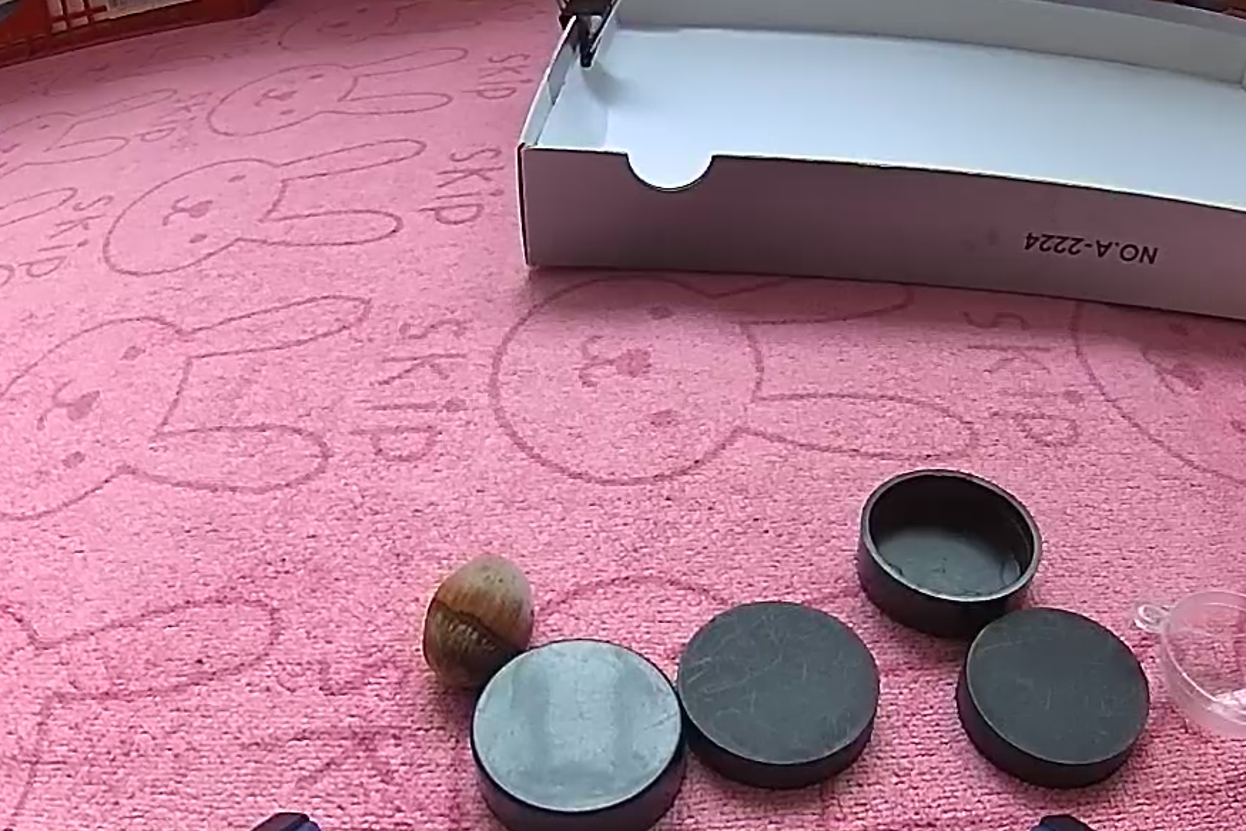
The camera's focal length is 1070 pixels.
Going straight to the black round cap at (948, 549) from the ribbed brown nut at (478, 617), does the wrist move toward the image's right or left side?
right

If you covered the right half of this photo with your hand, would most of the black round cap at (948, 549) still be visible?
no

